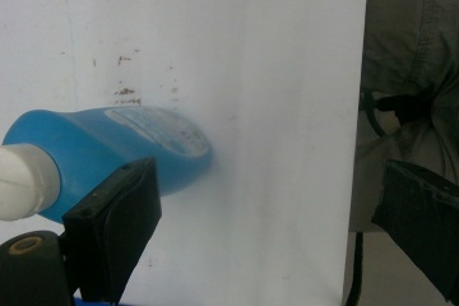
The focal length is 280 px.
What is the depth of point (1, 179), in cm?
11.1
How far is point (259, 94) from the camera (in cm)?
27.9
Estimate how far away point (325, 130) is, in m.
0.274
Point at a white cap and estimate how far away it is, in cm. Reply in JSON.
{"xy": [13, 168], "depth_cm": 11.3}
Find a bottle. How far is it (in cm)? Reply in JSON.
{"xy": [33, 175], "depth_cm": 11.6}
